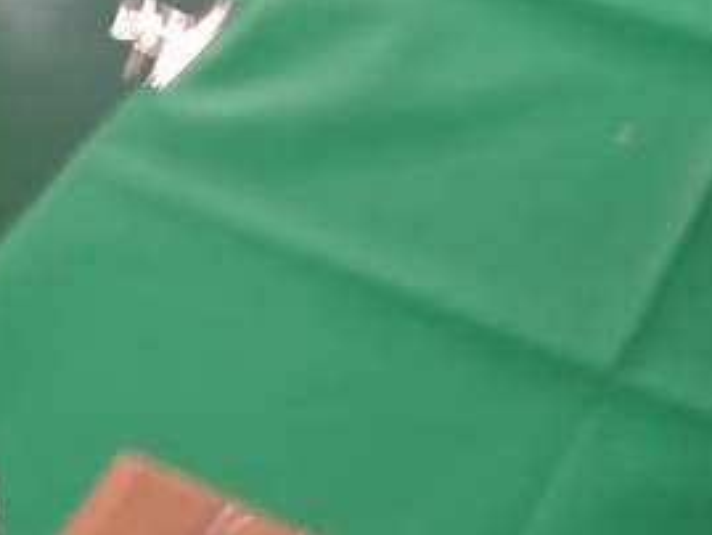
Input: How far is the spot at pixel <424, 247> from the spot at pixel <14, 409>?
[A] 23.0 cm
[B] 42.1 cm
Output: A
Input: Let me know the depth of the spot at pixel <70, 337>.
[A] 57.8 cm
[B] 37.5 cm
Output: A
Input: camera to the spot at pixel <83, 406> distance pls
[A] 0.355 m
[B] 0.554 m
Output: B
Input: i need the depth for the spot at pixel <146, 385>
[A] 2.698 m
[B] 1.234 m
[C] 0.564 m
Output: C
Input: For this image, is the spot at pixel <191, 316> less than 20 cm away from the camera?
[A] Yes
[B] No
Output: B
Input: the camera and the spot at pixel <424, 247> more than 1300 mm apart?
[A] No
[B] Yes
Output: A
